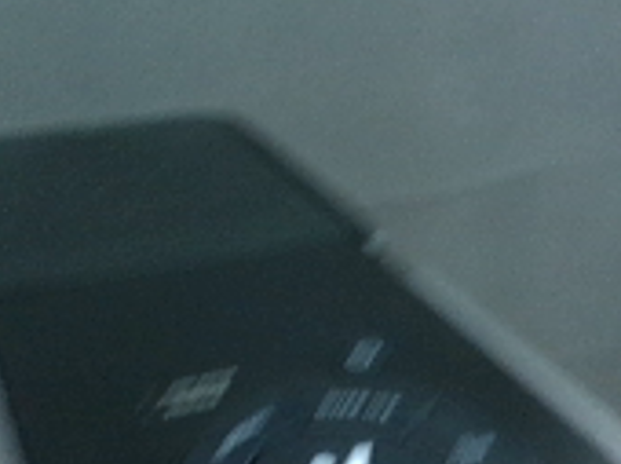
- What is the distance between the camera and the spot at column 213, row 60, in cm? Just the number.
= 59.1
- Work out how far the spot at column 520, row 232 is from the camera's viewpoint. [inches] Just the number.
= 27.9
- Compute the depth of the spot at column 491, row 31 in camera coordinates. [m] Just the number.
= 0.657
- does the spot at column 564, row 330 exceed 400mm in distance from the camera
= Yes
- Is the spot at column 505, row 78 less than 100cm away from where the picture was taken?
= Yes
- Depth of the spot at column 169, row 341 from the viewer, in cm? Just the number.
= 26.1
